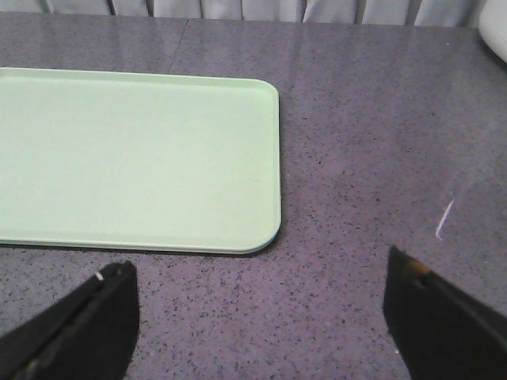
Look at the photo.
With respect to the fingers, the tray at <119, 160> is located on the left.
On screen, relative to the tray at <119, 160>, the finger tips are lower.
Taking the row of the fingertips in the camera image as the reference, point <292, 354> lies below it.
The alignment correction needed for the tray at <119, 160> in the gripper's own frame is 5.4 inches to the left and 1.9 inches down.
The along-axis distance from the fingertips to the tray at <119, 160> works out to 10.8 inches.
